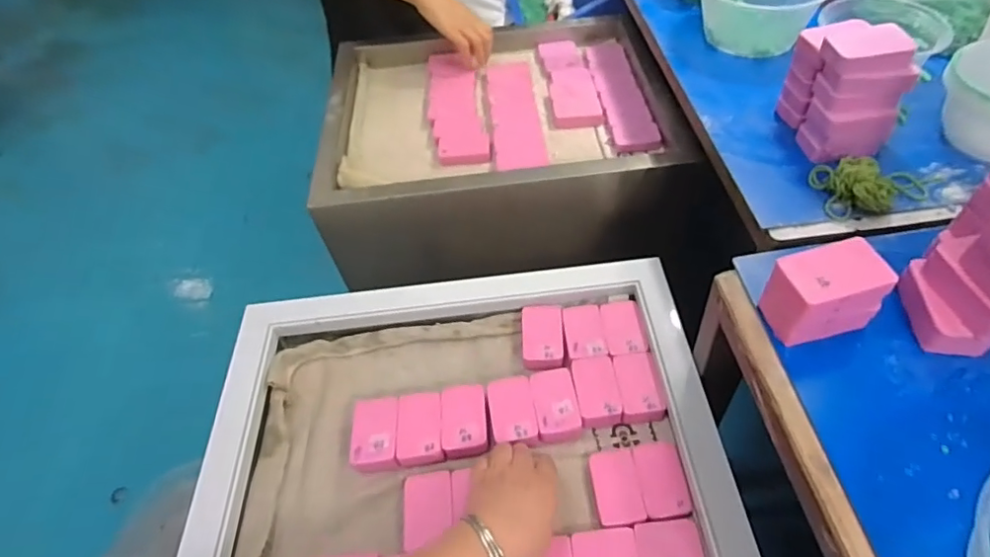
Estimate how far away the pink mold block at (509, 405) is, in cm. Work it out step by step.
Endpoints: (507, 377), (516, 442)
Actual span ≈ 7.1 cm
Span in the image = sqrt((516 - 507)^2 + (442 - 377)^2) = 66 px
Focal length ≈ 550 px
Distance from the camera = focal length * actual span / span in the image = 550 * 7.1 / 66 = 59.2 cm
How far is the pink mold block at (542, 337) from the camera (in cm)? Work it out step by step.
Endpoints: (542, 305), (542, 369)
Actual span ≈ 7.5 cm
Span in the image = 369 - 305 = 64 px
Distance from the camera = focal length * actual span / span in the image = 550 * 7.5 / 64 = 64.5 cm
